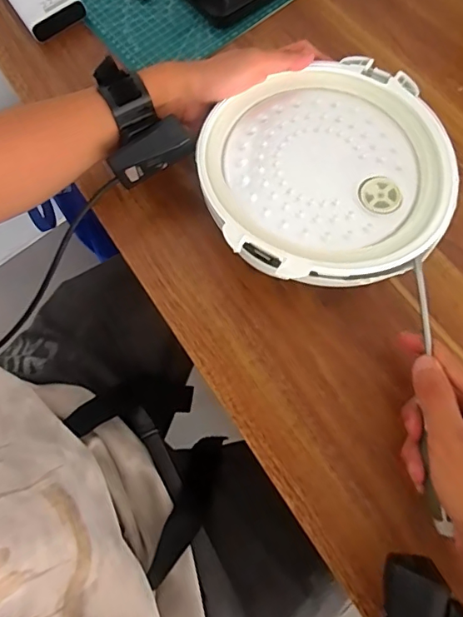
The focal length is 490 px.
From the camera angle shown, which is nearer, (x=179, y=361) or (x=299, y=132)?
(x=299, y=132)

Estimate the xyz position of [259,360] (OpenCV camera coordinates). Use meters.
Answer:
(0.021, 0.037, 0.408)

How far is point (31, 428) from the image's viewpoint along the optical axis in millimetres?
381

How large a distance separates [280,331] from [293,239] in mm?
82

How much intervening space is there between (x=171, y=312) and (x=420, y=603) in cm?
24.6

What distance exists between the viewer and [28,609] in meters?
0.286

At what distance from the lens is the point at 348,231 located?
0.375m

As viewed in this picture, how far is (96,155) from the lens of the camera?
391mm

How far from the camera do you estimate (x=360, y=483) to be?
1.262 ft

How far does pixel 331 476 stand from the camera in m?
0.388

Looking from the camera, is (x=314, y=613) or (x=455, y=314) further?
(x=314, y=613)

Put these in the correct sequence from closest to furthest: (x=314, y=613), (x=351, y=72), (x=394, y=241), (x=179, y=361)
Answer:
(x=394, y=241) < (x=351, y=72) < (x=314, y=613) < (x=179, y=361)

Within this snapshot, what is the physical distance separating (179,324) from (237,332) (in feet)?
0.162

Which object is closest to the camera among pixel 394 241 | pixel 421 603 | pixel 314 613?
pixel 421 603

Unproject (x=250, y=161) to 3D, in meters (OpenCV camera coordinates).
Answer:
(0.015, -0.123, 0.390)

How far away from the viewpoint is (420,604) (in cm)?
31.6

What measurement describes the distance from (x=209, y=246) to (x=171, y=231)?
0.125 feet

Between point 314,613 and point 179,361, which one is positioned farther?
point 179,361

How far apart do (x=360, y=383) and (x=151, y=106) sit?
28.0 cm

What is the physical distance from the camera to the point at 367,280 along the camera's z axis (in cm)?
36.8

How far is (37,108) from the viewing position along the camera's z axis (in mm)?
360

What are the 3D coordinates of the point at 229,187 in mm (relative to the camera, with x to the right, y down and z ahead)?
(-2, -99, 382)

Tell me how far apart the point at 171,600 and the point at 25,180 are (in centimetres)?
38.1
